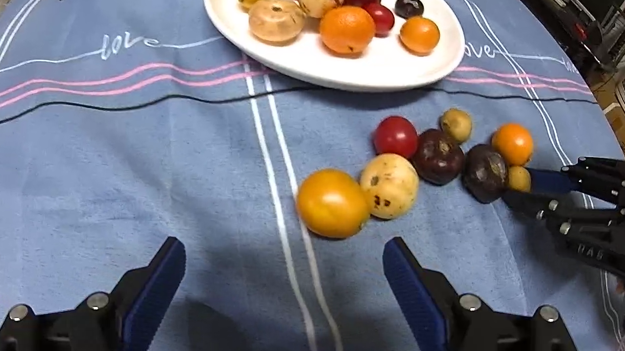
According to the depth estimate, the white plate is 0.25 m from the camera.
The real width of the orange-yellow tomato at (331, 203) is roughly 0.04 m.
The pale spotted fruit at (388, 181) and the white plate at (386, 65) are 0.13 m apart.
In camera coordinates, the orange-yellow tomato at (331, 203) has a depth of 0.16 m.
